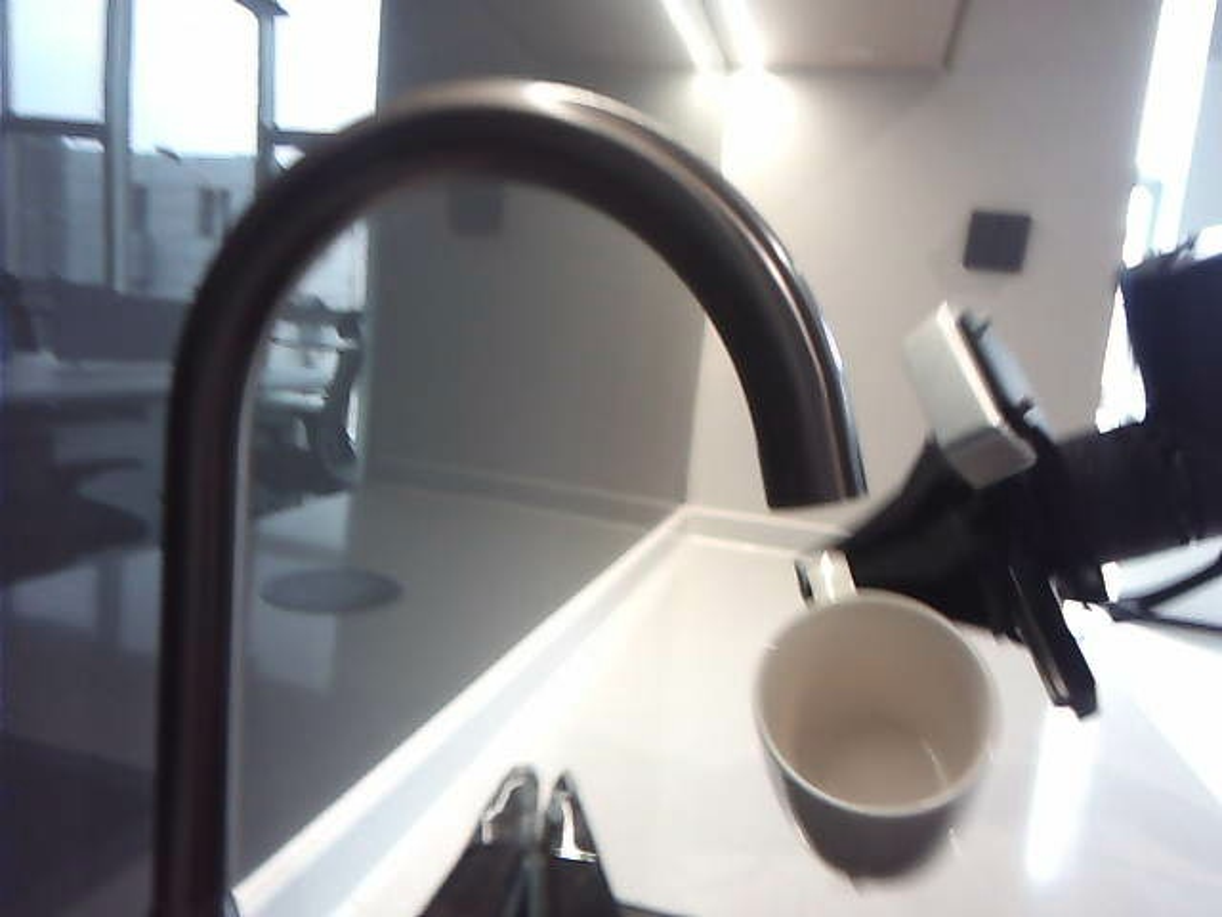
### What's the minimum gripper opening that fits around the white mug at (875, 698)?
8.4 cm

### In this picture, how far from the camera is the faucet at (566, 138)?
20.5 cm

